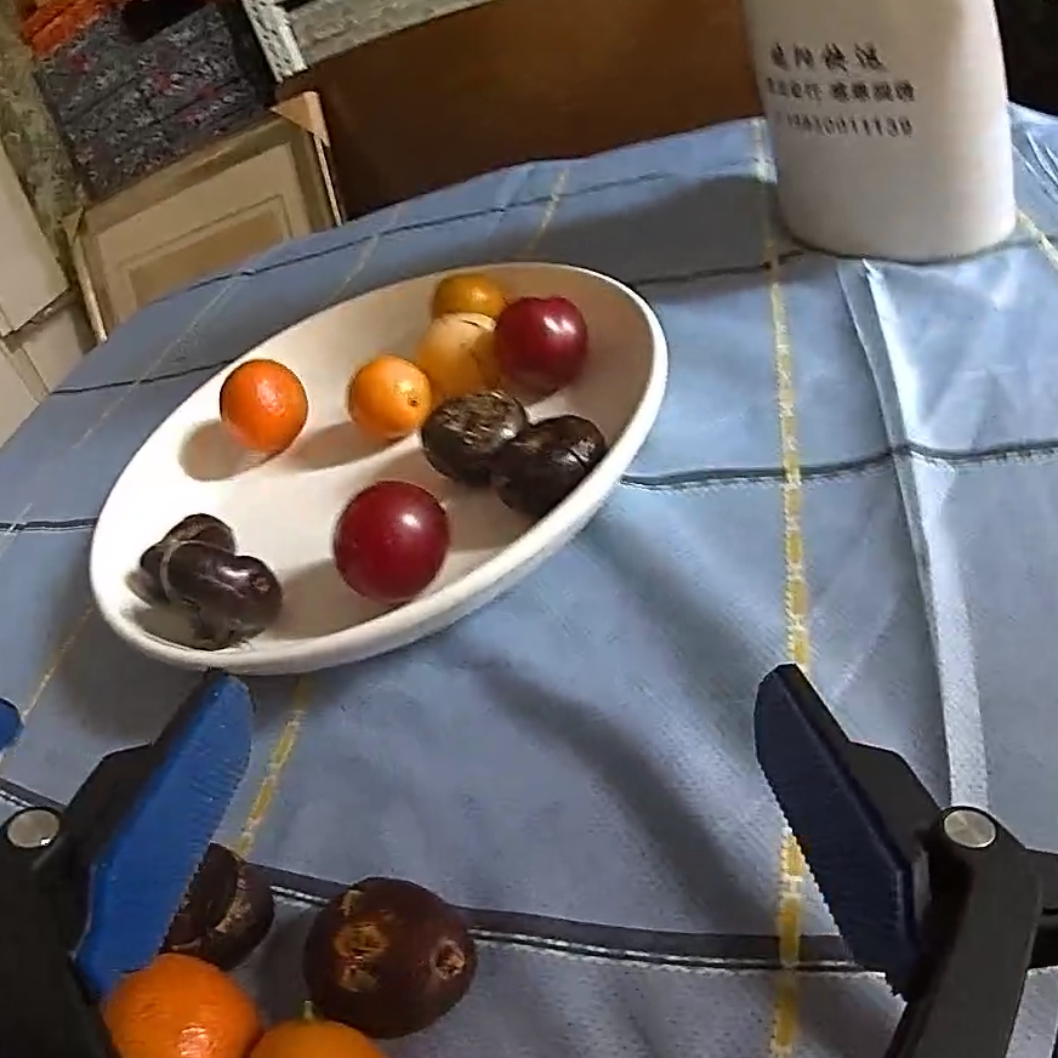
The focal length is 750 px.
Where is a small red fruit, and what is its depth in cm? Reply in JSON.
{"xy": [390, 540], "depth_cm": 22.4}
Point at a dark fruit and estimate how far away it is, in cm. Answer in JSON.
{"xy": [390, 956], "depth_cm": 14.1}
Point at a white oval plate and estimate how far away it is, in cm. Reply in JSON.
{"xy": [282, 507], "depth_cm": 31.8}
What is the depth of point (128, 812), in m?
0.08
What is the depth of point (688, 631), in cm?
20.7
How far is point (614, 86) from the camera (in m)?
1.02
